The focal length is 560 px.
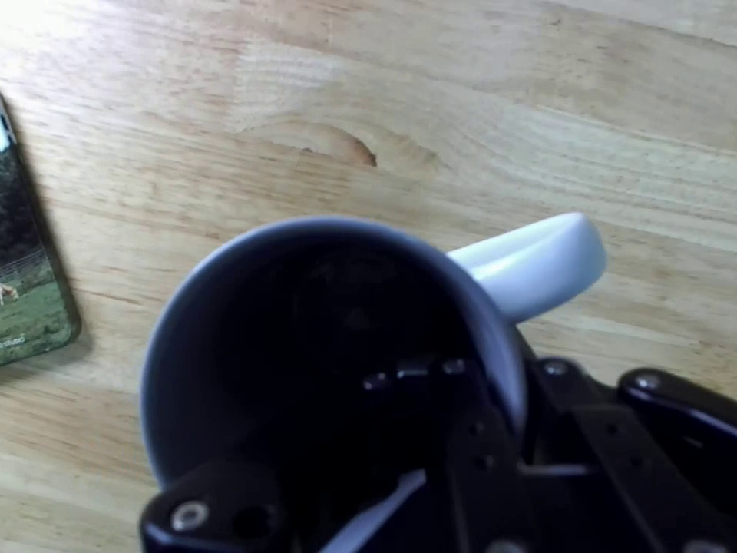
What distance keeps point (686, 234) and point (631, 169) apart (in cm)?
4.7

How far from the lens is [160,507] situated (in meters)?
0.09

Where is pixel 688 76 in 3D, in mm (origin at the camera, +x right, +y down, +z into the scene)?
(167, -105, 295)

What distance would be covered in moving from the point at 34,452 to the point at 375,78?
0.931 ft

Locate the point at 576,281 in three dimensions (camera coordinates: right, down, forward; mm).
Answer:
(57, 1, 154)

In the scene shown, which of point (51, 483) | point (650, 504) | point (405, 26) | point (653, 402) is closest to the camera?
point (650, 504)

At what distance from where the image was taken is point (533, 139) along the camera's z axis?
0.30m

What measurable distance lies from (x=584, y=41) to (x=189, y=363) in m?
0.26

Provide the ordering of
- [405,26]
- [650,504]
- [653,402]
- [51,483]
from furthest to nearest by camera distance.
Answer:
[51,483]
[405,26]
[653,402]
[650,504]

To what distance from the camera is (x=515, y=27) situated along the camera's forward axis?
11.57 inches

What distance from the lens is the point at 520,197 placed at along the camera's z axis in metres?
0.30

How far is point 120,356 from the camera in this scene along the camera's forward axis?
0.32 m

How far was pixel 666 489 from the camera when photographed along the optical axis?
0.08 metres

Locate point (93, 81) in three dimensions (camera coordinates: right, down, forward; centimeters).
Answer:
(-14.6, -10.3, 30.0)

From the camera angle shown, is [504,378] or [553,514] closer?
[553,514]

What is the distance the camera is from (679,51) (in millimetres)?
294

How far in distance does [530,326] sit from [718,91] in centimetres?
15.7

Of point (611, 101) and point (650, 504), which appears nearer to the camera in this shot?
point (650, 504)

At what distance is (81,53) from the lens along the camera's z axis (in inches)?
11.76

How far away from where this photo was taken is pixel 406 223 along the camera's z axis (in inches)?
12.03

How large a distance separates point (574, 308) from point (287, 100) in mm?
192

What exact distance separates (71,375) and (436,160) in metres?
0.23

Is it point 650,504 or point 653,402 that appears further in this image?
point 653,402
